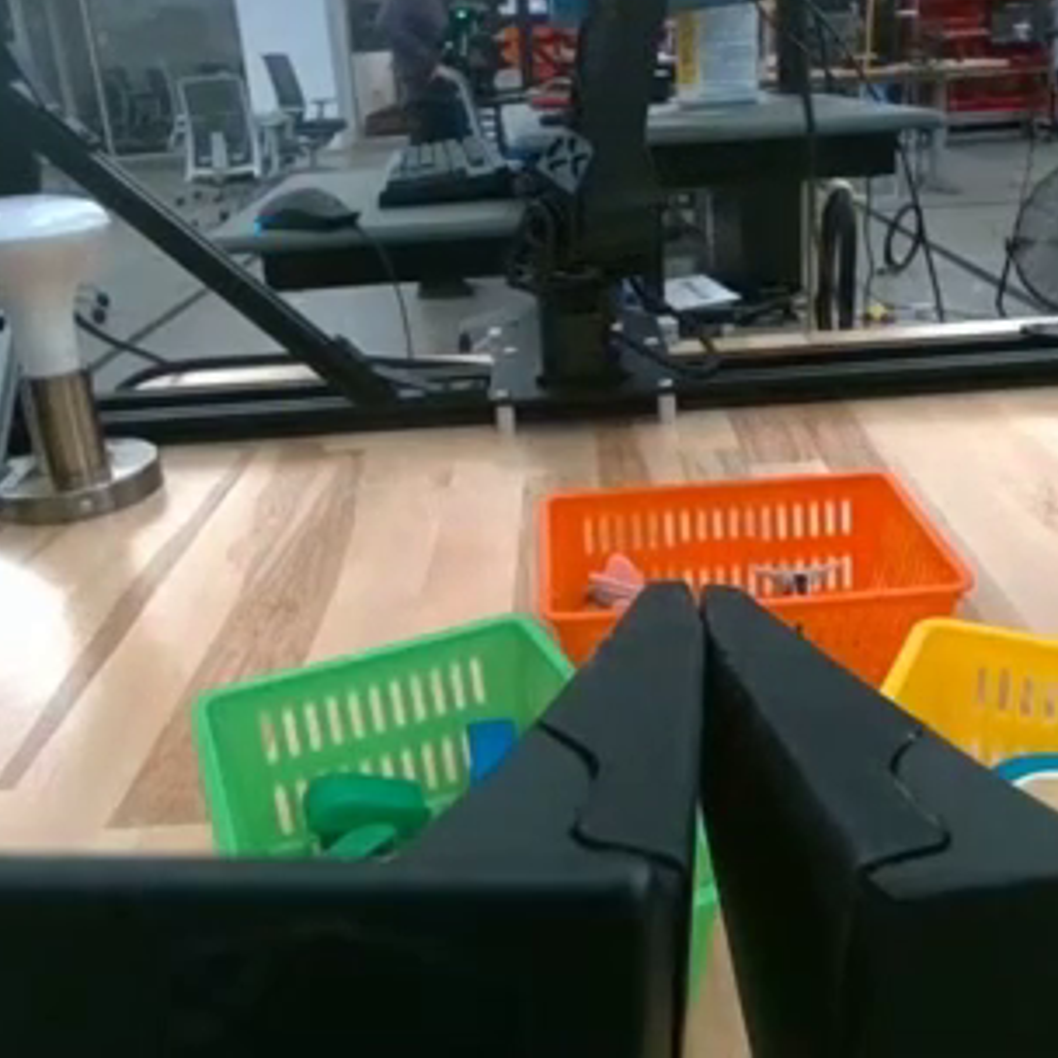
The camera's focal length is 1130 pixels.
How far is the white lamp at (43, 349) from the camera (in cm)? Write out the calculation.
Physical size ≈ 17.8 cm
Edge pixels: (14, 201), (77, 515)
Size in the image = sqrt((77 - 14)^2 + (515 - 201)^2) = 320 px
Depth = focal length * physical size / size in the image = 1130 * 17.8 / 320 = 62.9 cm
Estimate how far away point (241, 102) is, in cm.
394.2
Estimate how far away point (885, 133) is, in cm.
116.8
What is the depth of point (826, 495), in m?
0.491
